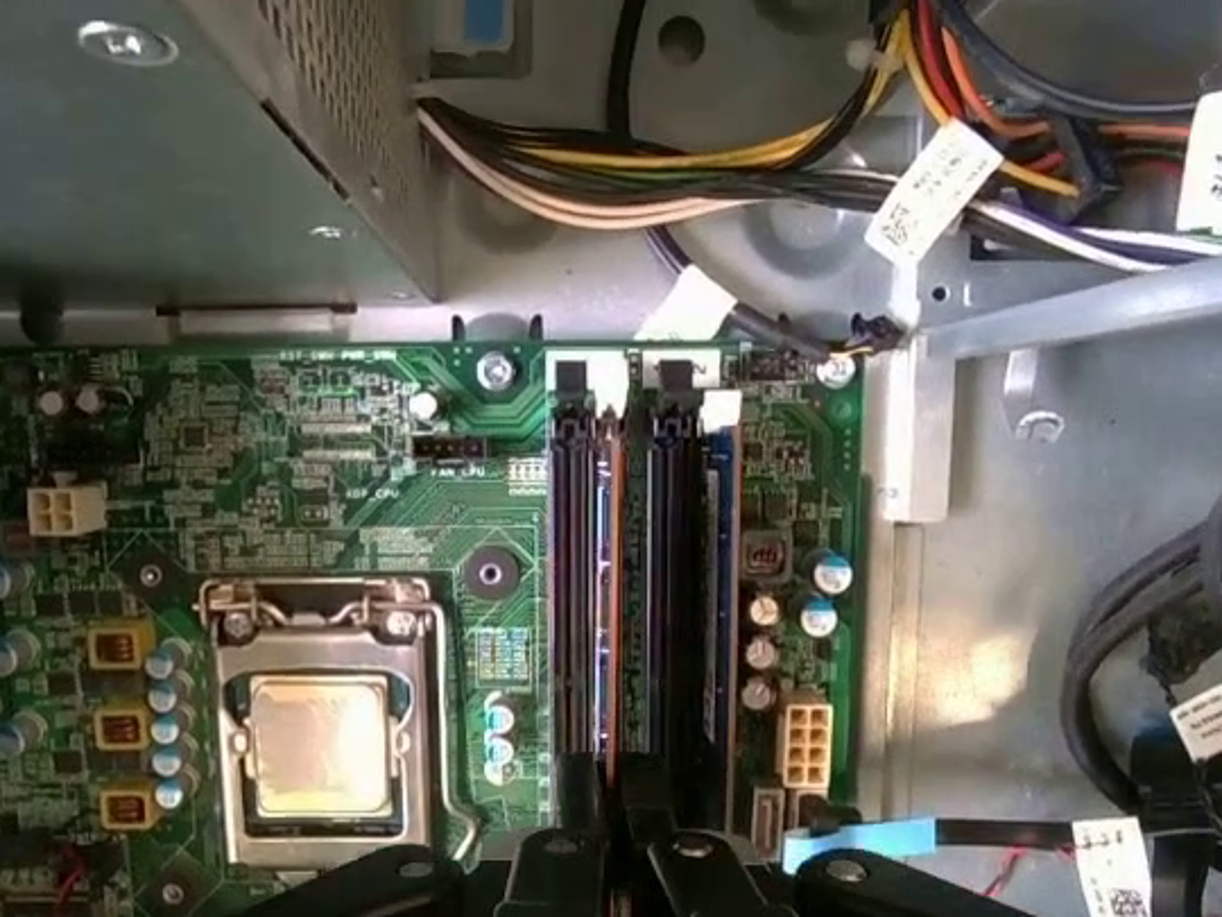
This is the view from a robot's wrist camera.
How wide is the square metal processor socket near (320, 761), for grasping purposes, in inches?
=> 1.2
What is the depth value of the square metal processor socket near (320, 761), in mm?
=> 197
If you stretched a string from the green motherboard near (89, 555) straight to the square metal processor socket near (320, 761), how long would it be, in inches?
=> 2.7
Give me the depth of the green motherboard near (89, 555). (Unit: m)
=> 0.195
